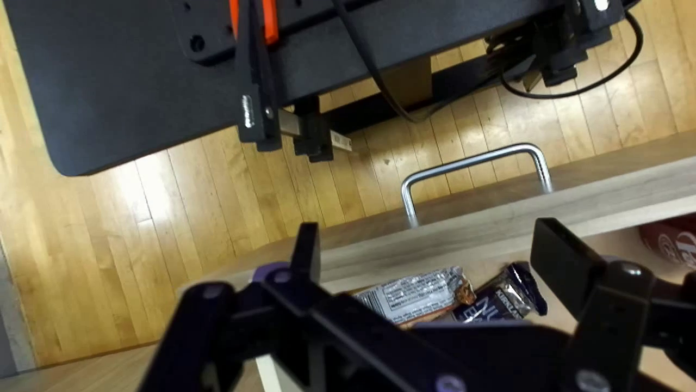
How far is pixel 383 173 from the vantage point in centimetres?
104.9

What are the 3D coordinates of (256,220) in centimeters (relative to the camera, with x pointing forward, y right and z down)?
(112.6, -26.5, 7.0)

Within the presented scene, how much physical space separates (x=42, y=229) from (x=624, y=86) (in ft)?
5.44

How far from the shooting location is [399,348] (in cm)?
8.1

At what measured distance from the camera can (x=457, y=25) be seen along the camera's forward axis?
24.5 cm

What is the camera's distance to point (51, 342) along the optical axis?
1275mm

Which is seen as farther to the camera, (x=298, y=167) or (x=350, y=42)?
(x=298, y=167)

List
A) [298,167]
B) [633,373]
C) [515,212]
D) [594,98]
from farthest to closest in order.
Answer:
[298,167], [594,98], [515,212], [633,373]

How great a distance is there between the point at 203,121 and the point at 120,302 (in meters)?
1.17

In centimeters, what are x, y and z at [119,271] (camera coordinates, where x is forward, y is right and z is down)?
(121.1, -70.0, 23.1)

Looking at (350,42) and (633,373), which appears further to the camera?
(350,42)

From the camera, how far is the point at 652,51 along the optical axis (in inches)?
34.15

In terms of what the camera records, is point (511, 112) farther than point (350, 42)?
Yes

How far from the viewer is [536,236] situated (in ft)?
0.52

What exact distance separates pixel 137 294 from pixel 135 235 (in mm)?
179

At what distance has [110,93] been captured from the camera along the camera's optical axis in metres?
0.30

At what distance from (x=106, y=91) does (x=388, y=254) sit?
24.1cm

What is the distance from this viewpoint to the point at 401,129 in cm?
103.0

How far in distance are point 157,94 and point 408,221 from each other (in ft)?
0.66

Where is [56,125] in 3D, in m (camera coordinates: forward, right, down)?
(0.309, -0.228, -0.054)

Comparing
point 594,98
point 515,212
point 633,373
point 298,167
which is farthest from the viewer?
point 298,167

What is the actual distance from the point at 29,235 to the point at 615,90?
5.561 ft

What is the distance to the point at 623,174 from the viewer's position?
0.22 m
